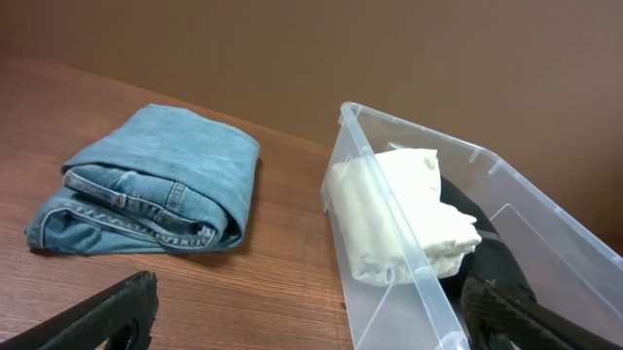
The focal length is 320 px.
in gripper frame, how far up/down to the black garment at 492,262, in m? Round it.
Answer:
down 0.16
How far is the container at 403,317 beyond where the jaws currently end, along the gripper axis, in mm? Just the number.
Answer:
79
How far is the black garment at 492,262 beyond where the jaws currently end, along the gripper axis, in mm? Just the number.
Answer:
189
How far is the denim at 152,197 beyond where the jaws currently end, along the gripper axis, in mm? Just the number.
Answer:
173
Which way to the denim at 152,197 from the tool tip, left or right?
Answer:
left
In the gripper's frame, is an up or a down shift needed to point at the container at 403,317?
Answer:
down
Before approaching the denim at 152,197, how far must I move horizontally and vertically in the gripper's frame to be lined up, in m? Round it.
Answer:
left 0.14, down 0.07
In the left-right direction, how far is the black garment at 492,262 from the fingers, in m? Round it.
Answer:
right 0.19
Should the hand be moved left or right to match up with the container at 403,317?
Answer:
right
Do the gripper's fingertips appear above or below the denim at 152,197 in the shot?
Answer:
below
